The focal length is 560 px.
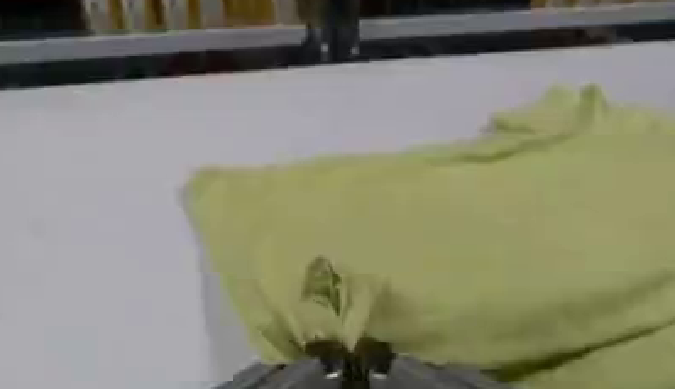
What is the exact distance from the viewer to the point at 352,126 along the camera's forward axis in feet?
1.766

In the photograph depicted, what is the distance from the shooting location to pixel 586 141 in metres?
0.487

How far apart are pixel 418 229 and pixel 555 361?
136mm

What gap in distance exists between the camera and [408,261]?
339mm

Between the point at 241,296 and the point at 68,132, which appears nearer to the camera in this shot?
the point at 241,296

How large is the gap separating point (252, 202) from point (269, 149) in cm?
10.6

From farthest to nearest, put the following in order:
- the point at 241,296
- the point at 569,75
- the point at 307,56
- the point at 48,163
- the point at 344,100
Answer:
1. the point at 307,56
2. the point at 569,75
3. the point at 344,100
4. the point at 48,163
5. the point at 241,296

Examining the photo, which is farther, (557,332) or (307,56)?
(307,56)

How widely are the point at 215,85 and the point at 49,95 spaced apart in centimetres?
18.1

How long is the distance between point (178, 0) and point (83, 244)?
0.863m

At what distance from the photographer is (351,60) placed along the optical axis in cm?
113.5

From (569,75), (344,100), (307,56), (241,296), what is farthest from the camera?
(307,56)

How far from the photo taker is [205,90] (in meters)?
0.622

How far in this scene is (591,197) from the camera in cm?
41.0

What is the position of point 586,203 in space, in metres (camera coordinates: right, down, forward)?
(0.176, 0.007, 0.403)

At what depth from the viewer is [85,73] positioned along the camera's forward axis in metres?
1.286

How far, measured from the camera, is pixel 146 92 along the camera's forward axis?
2.009 ft

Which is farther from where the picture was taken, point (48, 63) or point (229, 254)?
point (48, 63)

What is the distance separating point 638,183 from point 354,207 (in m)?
0.217

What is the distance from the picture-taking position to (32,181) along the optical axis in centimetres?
43.2

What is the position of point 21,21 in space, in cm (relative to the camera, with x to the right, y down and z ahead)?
(-61.0, -33.4, 105.6)

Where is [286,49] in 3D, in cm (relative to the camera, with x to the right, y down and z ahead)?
(-12.1, -33.9, 131.9)

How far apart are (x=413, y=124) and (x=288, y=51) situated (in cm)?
84.3
